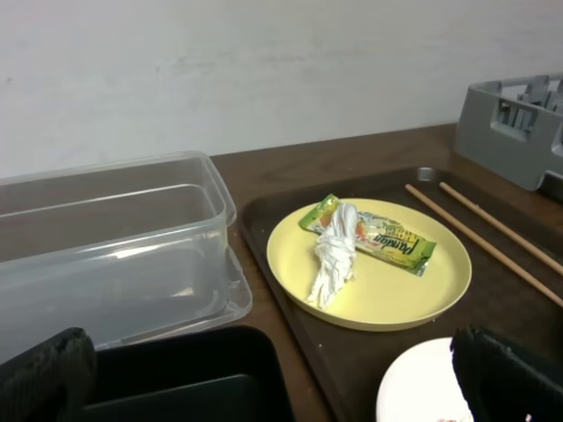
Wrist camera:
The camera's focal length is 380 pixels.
<question>Of the surface at column 382, row 61 and the surface at column 108, row 89, which has the smaller depth?</question>
<answer>surface at column 108, row 89</answer>
<question>How much greater is the camera distance to the surface at column 302, row 184 than to the surface at column 394, row 371 (centimeters)?</question>
<answer>30.3</answer>
<question>Which one is closer up, the surface at column 483, row 199 or the surface at column 336, row 354?</question>
<answer>surface at column 336, row 354</answer>
<question>Distance of the surface at column 268, row 115 from camera < 33 cm?</question>
<answer>no</answer>
